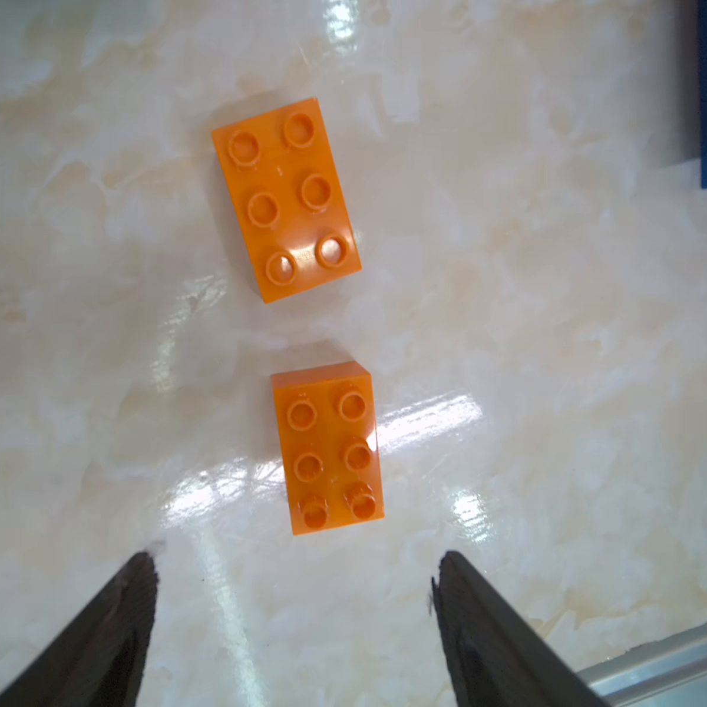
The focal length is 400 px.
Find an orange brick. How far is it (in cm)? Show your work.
Position in the image: (274, 151)
Edge pixels: (237, 216), (339, 184)
Size in pixels = √((339 - 237)² + (216 - 184)²) = 107 px
Actual size ≈ 3.1 cm
Distance = focal length · actual size / size in pixels = 400 · 3.1 / 107 = 11.6 cm
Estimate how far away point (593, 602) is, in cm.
17.3
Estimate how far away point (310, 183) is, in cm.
11.5
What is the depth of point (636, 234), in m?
0.148
